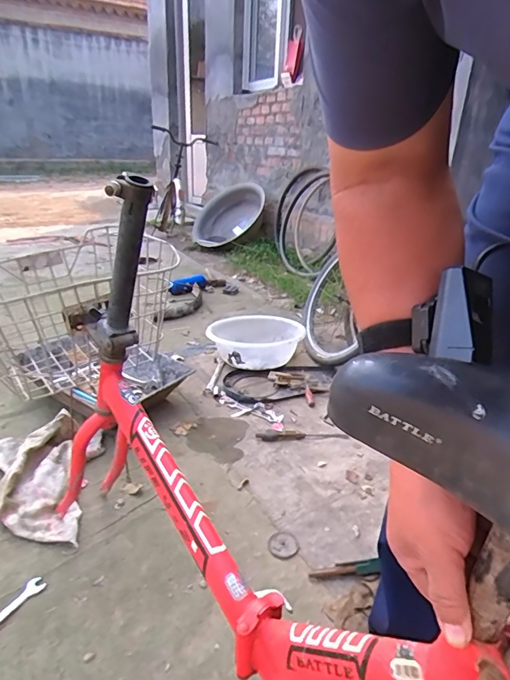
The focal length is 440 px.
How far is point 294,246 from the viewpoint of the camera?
2542 mm

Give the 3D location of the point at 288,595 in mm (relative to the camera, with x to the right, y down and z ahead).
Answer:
(57, 433, 751)

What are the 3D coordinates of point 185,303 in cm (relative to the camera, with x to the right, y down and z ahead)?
(-30.3, -16.0, 191.7)

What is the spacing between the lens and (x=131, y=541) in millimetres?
831

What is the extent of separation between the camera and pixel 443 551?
0.283 metres

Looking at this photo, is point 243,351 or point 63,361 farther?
point 243,351

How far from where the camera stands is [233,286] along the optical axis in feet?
7.271

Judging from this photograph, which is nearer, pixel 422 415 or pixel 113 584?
pixel 422 415

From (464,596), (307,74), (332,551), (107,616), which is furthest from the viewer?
(307,74)

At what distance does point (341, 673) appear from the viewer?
1.286 feet

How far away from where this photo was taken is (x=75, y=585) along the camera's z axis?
75.2 centimetres

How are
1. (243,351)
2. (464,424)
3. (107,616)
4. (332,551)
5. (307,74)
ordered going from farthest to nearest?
(307,74) → (243,351) → (332,551) → (107,616) → (464,424)

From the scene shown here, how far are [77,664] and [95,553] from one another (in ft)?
0.645

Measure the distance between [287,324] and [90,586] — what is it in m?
1.031

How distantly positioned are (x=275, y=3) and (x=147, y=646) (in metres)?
2.859

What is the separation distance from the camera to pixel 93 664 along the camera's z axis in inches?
24.77

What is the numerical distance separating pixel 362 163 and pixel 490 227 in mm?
171

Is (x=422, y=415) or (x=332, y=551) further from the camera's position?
(x=332, y=551)

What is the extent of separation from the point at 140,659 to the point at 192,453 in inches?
17.75

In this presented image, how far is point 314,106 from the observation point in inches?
91.29

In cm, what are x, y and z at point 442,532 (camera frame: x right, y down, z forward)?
(12.1, 12.4, 28.4)

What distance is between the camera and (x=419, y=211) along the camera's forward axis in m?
0.313

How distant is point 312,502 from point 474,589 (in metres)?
0.688
